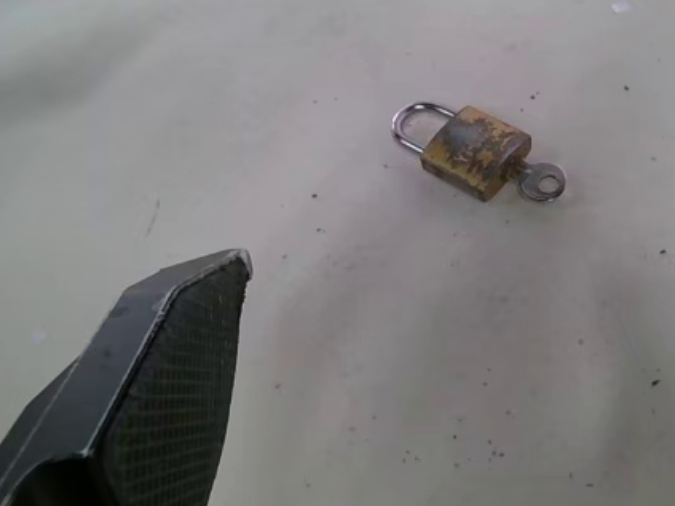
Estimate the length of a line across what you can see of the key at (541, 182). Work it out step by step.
True size ≈ 1.2 cm
Edges: (517, 182), (565, 182)
Size in the image = 565 - 517 = 48 px
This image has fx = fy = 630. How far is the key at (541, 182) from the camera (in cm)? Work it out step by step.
Depth = focal length · true size / size in the image = 630 · 1.2 / 48 = 15.8 cm
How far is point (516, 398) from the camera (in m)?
0.138
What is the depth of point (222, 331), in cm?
8.9
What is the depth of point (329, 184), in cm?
18.0
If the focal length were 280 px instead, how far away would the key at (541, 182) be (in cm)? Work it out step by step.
Depth = focal length · true size / size in the image = 280 · 1.2 / 48 = 7.0 cm
